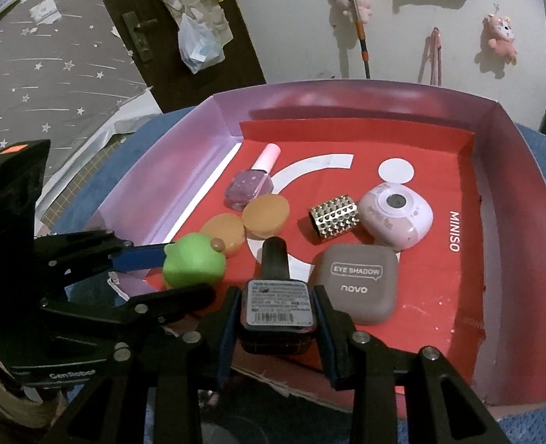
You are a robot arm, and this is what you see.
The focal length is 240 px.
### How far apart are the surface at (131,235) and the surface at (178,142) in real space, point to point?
11.3cm

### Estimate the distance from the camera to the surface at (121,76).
59.5cm

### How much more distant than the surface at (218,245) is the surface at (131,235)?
5.8cm

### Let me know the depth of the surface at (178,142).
24.1cm

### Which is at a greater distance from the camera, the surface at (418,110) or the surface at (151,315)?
the surface at (418,110)

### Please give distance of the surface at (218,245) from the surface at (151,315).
6.1cm

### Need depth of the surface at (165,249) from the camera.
16.0cm

